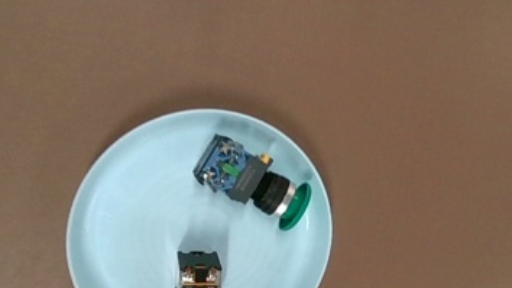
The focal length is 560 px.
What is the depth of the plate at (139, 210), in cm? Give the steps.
Actual size ≈ 18.5 cm
Edges: (67, 236), (331, 236)
Size in the image = 331 - 67 = 264 px
Depth = focal length × actual size / size in the image = 560 × 18.5 / 264 = 39.2 cm
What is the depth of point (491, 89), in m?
0.451
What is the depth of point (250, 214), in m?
0.415
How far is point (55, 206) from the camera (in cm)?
38.0
